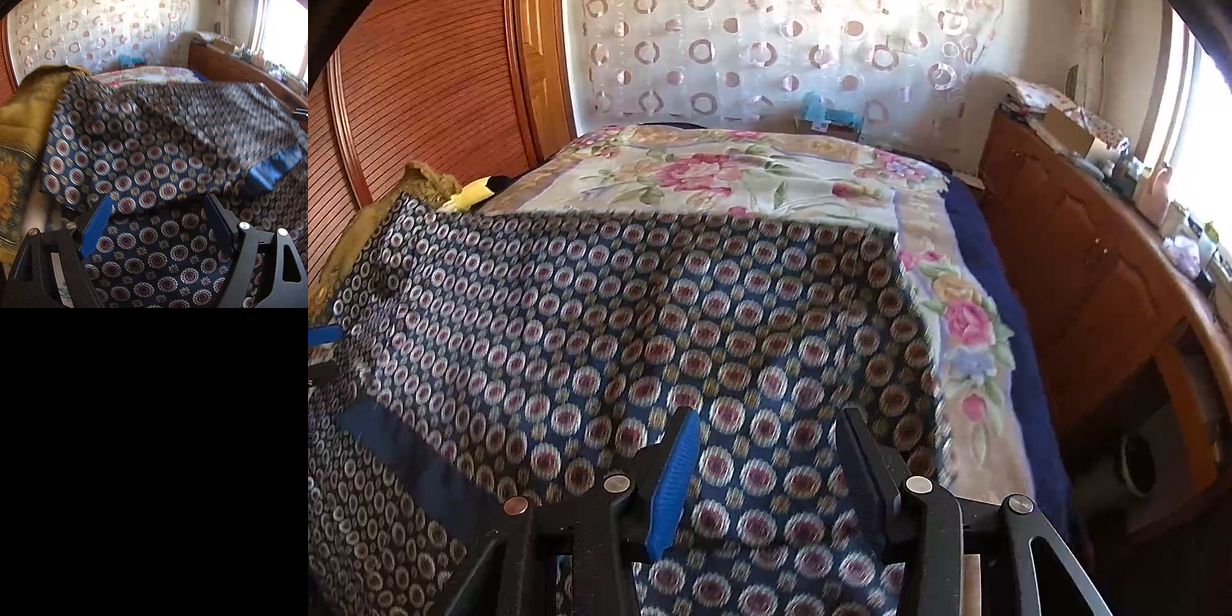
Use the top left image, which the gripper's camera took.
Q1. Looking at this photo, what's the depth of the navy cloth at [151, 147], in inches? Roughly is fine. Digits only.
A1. 7

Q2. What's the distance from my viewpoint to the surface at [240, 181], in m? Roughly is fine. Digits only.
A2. 0.14

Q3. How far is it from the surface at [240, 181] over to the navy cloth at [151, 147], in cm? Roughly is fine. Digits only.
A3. 11

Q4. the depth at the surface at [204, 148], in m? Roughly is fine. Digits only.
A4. 0.17

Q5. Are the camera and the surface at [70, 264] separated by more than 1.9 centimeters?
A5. Yes

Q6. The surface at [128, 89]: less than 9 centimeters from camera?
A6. No

